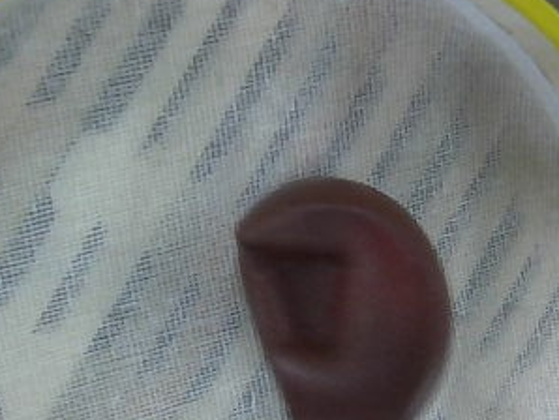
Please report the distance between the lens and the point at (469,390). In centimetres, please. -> 25.7 centimetres from the camera.
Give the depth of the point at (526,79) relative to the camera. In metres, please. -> I'd estimate 0.230 metres.
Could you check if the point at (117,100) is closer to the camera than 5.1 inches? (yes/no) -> No
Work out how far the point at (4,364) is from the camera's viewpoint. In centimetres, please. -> Roughly 22.5 centimetres.
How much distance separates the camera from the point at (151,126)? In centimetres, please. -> 22.3 centimetres.
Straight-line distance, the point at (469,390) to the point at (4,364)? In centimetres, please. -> Looks like 13.0 centimetres.
